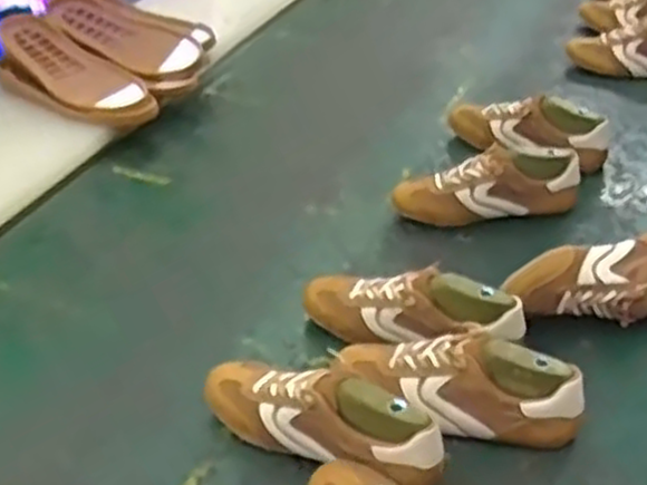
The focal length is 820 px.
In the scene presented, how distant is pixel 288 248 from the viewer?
1.081 meters

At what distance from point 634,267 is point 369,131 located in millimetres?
531

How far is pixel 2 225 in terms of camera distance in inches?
43.83

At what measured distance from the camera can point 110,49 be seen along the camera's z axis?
141.6 cm

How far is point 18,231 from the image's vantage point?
3.699 ft

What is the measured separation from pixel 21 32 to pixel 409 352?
0.919 metres

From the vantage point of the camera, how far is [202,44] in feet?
4.689

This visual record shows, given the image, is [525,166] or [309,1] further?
[309,1]

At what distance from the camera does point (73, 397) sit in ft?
2.848

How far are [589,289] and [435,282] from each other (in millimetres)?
176

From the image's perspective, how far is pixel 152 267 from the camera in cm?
103.8

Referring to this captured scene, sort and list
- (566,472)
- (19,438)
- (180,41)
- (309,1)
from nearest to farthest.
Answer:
(566,472)
(19,438)
(180,41)
(309,1)

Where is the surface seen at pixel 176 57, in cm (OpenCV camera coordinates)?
(-23.0, -29.4, 140.6)

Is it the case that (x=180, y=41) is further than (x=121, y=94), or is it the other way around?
(x=180, y=41)

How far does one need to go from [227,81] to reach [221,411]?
0.828 meters

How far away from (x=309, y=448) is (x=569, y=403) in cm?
24.4

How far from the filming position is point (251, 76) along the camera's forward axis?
4.958 ft

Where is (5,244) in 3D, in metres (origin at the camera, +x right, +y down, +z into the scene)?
(-0.397, 0.006, 1.108)

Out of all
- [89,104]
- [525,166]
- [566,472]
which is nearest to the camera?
[566,472]

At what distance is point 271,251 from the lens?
1076 millimetres

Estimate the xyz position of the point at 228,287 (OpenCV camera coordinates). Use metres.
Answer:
(-0.111, 0.055, 1.006)

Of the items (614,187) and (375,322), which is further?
(614,187)

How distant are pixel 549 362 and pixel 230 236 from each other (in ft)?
1.634
